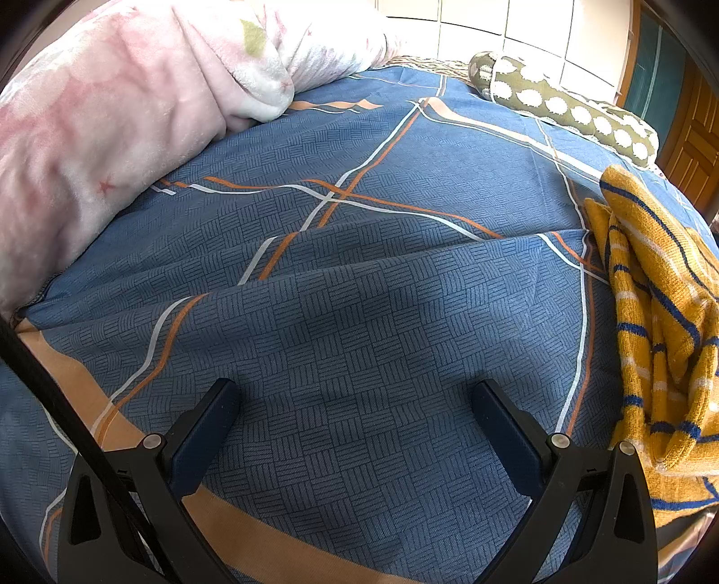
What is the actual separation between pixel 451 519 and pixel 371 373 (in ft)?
0.211

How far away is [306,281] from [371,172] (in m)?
0.104

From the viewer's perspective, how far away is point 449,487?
7.8 centimetres

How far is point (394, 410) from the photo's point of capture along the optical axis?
9.3 centimetres

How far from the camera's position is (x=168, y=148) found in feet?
0.520

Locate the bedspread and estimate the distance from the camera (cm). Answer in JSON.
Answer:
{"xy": [360, 224], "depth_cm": 14.1}

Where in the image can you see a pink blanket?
(113,134)

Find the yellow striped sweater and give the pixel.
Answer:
(656, 314)

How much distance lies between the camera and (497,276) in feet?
0.409

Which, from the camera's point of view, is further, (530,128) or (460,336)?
(530,128)

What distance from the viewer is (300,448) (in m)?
0.086

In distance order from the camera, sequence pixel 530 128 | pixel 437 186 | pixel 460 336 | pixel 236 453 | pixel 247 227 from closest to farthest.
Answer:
pixel 236 453, pixel 460 336, pixel 247 227, pixel 437 186, pixel 530 128

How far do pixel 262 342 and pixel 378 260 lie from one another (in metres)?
0.062

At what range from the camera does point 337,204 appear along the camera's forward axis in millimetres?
153

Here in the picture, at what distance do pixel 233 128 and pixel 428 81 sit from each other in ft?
1.276

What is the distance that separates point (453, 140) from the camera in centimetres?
22.0

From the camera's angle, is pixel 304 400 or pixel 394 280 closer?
pixel 304 400

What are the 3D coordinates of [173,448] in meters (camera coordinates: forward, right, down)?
(0.058, -0.053, 0.042)

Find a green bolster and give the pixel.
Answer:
[571,107]

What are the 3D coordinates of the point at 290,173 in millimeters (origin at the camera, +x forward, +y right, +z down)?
(174, -47, -89)

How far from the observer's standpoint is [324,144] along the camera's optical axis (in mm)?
200
